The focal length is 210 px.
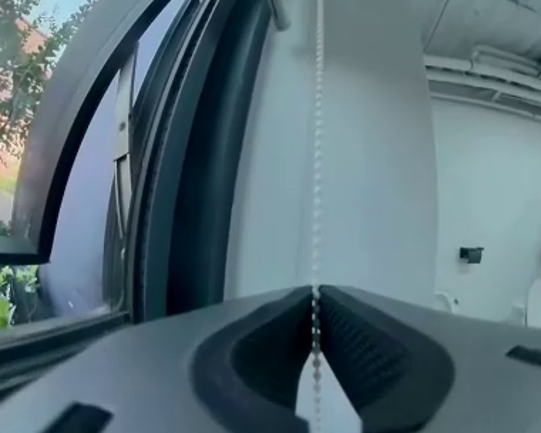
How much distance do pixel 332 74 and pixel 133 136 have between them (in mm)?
257

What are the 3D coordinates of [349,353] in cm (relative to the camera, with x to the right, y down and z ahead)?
(3.1, 6.0, 8.1)

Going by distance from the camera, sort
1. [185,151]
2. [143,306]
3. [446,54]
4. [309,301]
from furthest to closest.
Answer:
[446,54] > [185,151] > [143,306] > [309,301]

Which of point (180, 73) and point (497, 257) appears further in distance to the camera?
point (497, 257)

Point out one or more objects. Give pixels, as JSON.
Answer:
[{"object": "bead chain", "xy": [318, 110]}]

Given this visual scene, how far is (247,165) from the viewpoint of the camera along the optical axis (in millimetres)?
248

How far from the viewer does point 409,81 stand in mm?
193

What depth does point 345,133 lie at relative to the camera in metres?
0.217

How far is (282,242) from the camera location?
0.763ft

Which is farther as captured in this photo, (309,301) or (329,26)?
(329,26)

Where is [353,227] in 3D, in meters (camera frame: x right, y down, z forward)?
(0.085, 0.013, 0.211)

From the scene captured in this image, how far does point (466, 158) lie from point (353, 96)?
2134 millimetres

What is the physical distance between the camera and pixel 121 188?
229mm

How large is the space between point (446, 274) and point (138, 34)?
2248mm

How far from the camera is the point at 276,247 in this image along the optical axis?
23.4 centimetres

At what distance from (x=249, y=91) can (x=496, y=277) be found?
2.442 metres

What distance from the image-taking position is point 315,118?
22.8 centimetres

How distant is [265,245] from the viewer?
0.781ft
